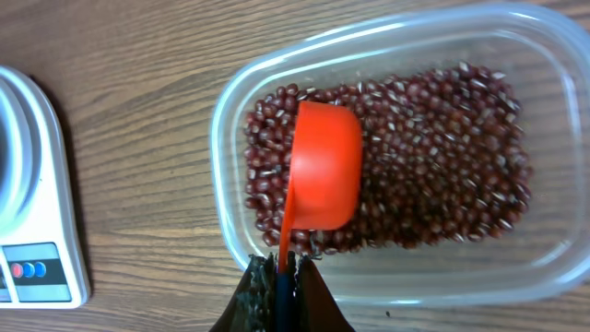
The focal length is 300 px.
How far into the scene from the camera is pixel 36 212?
24.9 centimetres

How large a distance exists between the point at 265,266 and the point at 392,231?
103 mm

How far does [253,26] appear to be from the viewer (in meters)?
0.21

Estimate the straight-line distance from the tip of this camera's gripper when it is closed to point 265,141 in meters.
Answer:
0.08

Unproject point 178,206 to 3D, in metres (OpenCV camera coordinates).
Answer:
(-0.091, 0.033, 0.237)

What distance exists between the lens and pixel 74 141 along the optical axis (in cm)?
26.4

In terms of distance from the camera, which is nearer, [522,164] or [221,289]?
[522,164]

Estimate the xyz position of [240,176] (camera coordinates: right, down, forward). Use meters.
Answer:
(-0.027, 0.006, 0.152)

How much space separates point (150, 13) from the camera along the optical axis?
236 millimetres

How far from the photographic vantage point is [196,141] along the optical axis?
0.23 meters

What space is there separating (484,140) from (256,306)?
142mm

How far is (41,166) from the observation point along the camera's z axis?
0.802 feet

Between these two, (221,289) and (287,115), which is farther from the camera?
(221,289)

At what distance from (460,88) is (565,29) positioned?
73mm

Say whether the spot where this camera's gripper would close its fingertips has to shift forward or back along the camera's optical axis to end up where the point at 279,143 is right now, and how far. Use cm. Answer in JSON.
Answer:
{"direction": "forward", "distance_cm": 6.8}

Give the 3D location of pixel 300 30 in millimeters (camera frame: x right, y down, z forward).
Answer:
(5, -91, 203)

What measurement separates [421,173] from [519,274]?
8.9 centimetres

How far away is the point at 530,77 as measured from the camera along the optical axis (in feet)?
0.55

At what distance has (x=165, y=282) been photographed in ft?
0.80

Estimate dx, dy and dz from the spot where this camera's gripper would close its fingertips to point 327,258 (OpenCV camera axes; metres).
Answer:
(0.024, 0.030, 0.111)

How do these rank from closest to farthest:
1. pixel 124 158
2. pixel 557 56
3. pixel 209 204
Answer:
1. pixel 557 56
2. pixel 209 204
3. pixel 124 158

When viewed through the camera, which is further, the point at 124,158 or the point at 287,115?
the point at 124,158

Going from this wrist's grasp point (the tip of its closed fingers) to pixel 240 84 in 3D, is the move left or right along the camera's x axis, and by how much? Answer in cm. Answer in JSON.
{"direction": "left", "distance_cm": 2.4}

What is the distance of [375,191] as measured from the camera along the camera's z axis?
164 millimetres

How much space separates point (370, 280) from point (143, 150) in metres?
0.20

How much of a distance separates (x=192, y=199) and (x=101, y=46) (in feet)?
0.50

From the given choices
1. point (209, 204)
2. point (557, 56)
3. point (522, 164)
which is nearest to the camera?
point (522, 164)
